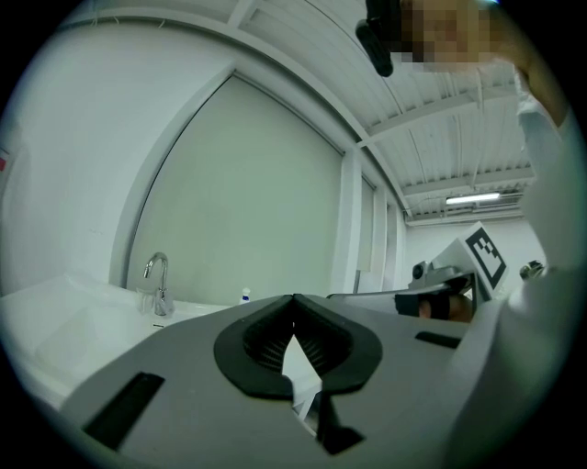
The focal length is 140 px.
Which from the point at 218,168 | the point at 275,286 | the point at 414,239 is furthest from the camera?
the point at 414,239

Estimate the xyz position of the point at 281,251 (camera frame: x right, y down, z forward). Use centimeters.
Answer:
(-8.2, 12.0, 93.9)

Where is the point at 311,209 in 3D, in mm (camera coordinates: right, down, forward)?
(153, -207, 1138)

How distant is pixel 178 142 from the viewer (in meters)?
0.54

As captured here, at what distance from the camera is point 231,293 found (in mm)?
715

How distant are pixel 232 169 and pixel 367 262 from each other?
1.93 metres

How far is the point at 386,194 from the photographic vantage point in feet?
7.03

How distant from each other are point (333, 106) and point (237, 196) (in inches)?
52.50

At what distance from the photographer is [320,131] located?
4.191ft

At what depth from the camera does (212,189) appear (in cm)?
67.9

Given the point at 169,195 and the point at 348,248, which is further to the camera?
the point at 348,248

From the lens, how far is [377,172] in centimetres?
178.9

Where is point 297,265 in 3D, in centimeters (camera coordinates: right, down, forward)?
(2.7, 23.2, 101.3)

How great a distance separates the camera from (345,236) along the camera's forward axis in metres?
1.26

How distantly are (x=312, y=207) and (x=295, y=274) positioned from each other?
56.3 centimetres

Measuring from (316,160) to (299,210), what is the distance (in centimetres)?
58.4

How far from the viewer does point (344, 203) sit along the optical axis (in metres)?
1.36

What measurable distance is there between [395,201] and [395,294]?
308.2cm

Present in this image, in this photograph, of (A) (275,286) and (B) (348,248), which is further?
(B) (348,248)

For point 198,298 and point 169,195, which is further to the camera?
point 198,298

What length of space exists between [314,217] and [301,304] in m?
1.09

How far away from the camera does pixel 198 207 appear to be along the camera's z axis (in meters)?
0.63

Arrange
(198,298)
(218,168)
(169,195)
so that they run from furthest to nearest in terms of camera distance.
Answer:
(218,168)
(198,298)
(169,195)
